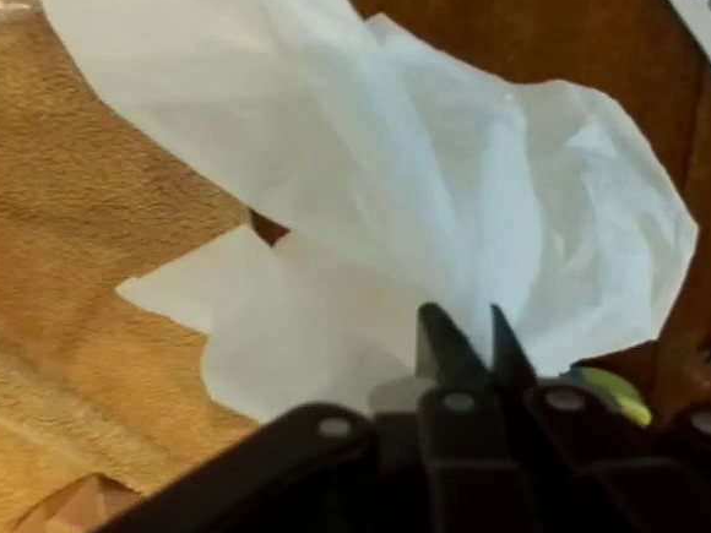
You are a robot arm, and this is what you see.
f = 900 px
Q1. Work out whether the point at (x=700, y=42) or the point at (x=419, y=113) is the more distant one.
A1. The point at (x=700, y=42).

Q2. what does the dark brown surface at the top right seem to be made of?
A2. wood, by the look of it

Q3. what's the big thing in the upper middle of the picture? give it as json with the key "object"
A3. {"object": "crumpled white sheet, like a tissue or paper towel"}

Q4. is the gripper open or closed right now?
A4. it looks almost closed, with just a narrow gap between the fingertips.

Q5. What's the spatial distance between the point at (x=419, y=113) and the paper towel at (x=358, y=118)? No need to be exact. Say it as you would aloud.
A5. Ten millimetres.

